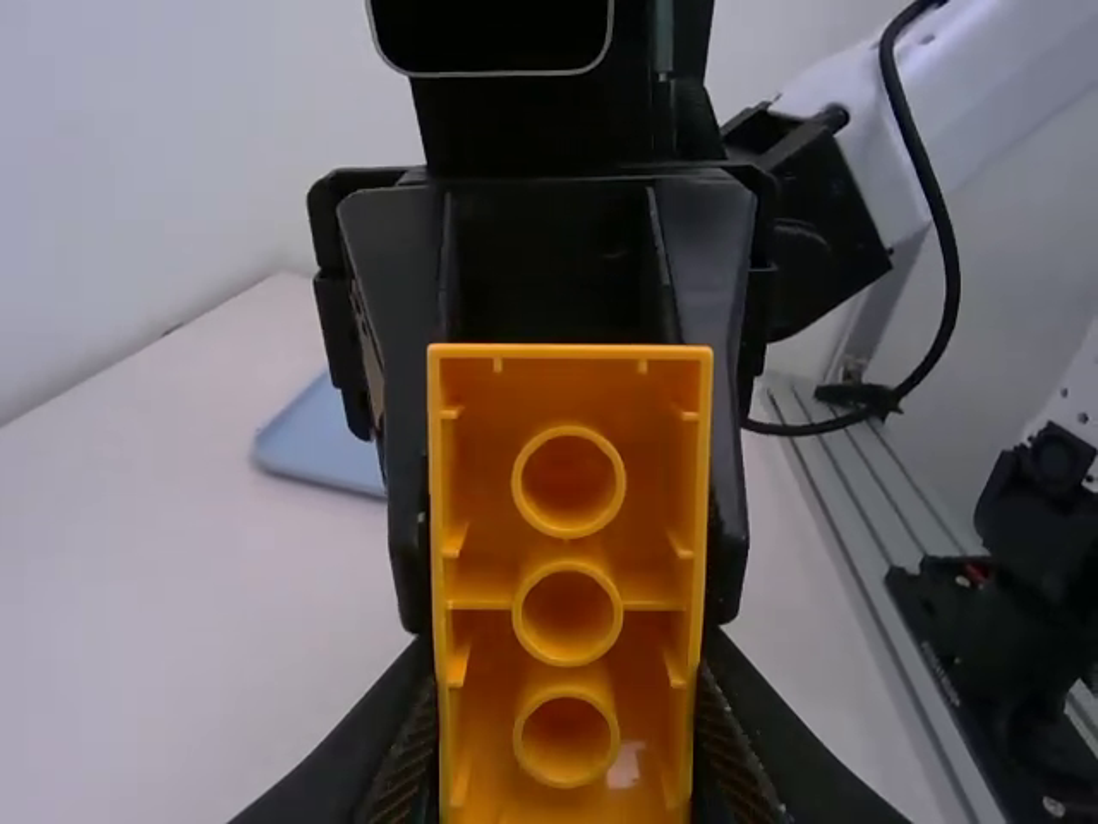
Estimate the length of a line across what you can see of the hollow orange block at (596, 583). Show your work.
Actual span ≈ 3.2 cm
Endpoints: (433, 583), (704, 583)
Span in the image = 704 - 433 = 271 px
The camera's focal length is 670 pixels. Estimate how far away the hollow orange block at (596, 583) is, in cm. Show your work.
Depth = focal length × actual span / span in the image = 670 × 3.2 / 271 = 7.9 cm
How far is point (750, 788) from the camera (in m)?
0.061
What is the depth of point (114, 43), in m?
0.542
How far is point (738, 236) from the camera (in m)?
0.116
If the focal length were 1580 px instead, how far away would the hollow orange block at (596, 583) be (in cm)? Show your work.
Depth = focal length × actual span / span in the image = 1580 × 3.2 / 271 = 18.7 cm
